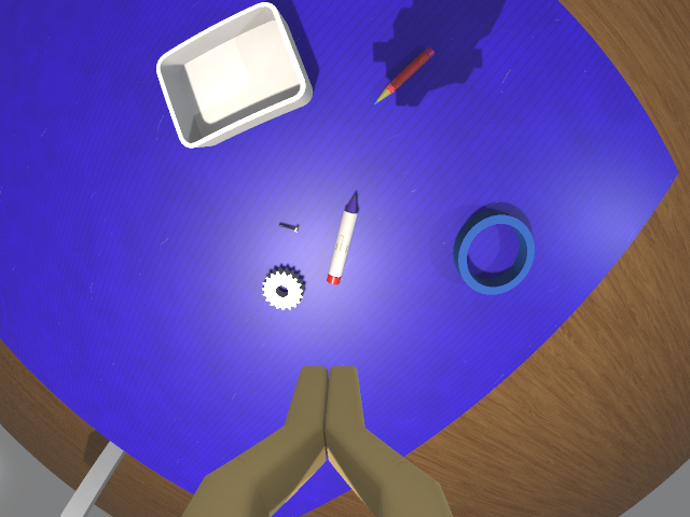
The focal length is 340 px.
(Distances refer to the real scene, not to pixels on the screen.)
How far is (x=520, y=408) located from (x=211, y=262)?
1698mm

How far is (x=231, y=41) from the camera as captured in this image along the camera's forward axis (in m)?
0.31

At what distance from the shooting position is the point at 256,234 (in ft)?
1.27

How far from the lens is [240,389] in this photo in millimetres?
474

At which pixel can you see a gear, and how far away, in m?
[286, 281], 0.391 m

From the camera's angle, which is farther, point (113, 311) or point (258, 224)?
point (113, 311)

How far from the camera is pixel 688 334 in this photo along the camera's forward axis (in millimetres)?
1300

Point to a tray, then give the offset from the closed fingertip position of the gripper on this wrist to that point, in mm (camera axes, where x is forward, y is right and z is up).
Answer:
(233, 77), offset (204, -117, 248)

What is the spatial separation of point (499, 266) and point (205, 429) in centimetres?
54.1

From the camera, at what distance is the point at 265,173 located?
1.193ft

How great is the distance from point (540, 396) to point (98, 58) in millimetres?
2003

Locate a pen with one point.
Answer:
(406, 73)

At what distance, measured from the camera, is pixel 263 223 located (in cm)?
38.4

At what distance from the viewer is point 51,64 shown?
311 millimetres

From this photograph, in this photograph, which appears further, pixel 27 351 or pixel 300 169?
pixel 27 351

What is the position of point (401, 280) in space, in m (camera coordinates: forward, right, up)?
(0.399, 0.067, -0.026)

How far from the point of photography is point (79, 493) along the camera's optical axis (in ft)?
3.38

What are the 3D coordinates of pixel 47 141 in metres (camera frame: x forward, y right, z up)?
(0.353, -0.448, 0.177)

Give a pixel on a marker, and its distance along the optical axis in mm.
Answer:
[343,242], 370 mm

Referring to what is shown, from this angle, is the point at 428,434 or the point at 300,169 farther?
the point at 428,434

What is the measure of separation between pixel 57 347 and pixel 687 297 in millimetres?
2613
